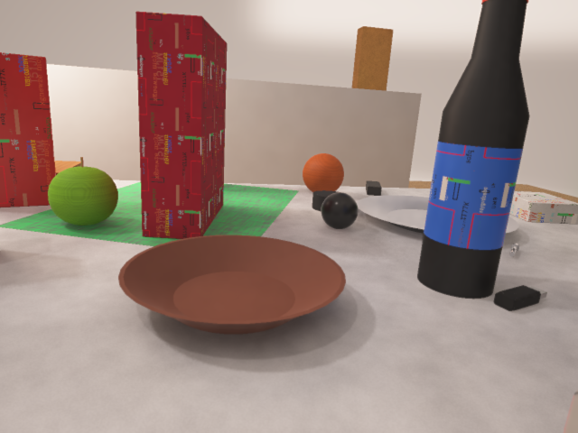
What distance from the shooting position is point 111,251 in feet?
1.194

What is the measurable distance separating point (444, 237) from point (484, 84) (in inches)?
4.45

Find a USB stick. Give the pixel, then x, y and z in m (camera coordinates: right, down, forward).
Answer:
(518, 298), at (0.167, 0.059, 0.298)

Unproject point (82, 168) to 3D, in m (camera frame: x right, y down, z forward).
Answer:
(-0.209, -0.049, 0.416)

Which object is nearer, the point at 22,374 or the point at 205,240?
the point at 22,374

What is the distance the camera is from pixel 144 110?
0.374 m

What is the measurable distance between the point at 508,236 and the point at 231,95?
703mm

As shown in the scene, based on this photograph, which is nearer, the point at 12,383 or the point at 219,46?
the point at 12,383

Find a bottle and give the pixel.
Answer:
(478, 160)

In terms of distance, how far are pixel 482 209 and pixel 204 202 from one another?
0.256 meters

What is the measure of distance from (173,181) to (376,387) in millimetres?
269

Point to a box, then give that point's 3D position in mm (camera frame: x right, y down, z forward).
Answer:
(544, 208), at (355, -11, 570)

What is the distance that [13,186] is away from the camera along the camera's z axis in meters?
0.475

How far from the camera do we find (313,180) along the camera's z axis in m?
0.633

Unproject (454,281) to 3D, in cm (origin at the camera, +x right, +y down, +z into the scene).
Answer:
(12.7, 5.0, 31.4)

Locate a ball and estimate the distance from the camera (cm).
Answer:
(340,210), 45.4 cm

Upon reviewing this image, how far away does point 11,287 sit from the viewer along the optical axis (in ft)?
0.936

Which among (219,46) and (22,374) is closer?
(22,374)

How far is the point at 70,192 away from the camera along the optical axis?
39.6cm

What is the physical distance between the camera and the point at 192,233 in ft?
1.328

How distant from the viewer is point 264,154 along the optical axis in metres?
1.030
